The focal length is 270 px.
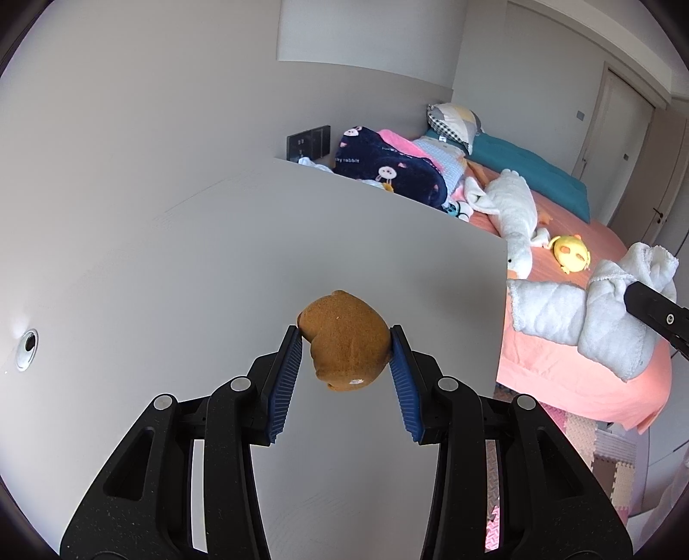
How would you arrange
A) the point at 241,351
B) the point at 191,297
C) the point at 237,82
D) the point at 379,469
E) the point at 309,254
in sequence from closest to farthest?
the point at 379,469 → the point at 241,351 → the point at 191,297 → the point at 309,254 → the point at 237,82

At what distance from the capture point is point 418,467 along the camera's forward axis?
15.5 centimetres

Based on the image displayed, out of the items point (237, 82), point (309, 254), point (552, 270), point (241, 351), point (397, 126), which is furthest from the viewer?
point (397, 126)

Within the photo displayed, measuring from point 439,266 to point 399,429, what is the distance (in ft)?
0.672

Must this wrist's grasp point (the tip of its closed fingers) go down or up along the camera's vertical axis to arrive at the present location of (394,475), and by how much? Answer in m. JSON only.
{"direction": "down", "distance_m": 0.110}

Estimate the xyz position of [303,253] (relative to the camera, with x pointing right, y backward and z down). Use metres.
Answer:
(-0.049, -0.306, -0.025)

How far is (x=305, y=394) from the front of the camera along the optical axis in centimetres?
19.1

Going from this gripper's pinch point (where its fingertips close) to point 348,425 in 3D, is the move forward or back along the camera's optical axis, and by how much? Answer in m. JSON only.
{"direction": "forward", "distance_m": 0.046}

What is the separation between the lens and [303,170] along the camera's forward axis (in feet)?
1.557

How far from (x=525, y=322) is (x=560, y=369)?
98.4cm

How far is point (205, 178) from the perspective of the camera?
392 mm

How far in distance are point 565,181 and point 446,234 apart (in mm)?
1824

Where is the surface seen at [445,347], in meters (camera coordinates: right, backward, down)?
(0.095, -0.234, 0.068)

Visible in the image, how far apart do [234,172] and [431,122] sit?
1551 mm

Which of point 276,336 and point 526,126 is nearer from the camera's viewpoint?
point 276,336

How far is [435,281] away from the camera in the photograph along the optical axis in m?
0.296

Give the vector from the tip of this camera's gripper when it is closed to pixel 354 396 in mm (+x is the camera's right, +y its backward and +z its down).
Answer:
(7, -64, 60)

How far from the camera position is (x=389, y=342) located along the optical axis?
10.7cm

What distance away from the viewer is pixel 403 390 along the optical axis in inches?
3.39

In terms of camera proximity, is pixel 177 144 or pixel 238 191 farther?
pixel 238 191

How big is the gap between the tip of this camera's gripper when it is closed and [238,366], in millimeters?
119

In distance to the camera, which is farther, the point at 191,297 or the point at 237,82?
the point at 237,82

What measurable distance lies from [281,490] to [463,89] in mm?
3025

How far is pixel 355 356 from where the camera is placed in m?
0.099

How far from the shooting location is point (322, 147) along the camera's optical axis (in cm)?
64.7

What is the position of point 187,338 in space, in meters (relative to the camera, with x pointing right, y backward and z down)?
(-0.145, -0.209, 0.058)

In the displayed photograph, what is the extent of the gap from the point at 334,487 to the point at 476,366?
0.165 metres
